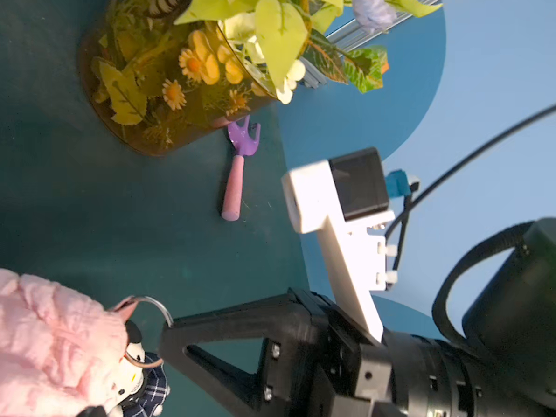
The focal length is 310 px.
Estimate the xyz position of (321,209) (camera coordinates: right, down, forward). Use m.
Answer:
(0.019, 0.001, 0.149)

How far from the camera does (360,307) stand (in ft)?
0.480

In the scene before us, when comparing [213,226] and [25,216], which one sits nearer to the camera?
[25,216]

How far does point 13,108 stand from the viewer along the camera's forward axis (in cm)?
23.3

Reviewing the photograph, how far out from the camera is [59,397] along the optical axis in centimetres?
12.0

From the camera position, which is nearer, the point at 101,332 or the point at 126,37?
the point at 101,332

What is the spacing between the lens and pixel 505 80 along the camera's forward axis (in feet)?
1.741

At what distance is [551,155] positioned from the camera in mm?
500

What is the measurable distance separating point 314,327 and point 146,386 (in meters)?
0.171

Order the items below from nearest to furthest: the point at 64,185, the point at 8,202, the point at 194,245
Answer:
the point at 8,202, the point at 64,185, the point at 194,245

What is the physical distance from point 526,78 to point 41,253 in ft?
2.158

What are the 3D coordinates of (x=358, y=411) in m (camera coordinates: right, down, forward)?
(0.032, 0.078, 0.128)

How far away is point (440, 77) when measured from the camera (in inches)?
22.41

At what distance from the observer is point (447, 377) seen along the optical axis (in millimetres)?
160

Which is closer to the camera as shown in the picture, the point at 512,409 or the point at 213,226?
the point at 512,409

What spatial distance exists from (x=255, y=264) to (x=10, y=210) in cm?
32.4

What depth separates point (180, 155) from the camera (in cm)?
38.8

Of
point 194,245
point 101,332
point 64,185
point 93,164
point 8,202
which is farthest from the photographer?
point 194,245

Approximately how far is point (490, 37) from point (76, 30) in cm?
58.6

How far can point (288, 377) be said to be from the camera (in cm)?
14.9

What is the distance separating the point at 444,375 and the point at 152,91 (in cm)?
28.9

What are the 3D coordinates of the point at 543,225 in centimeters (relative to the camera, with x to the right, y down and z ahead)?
(12.0, 0.8, 15.9)

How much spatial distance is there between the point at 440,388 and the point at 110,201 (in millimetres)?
290
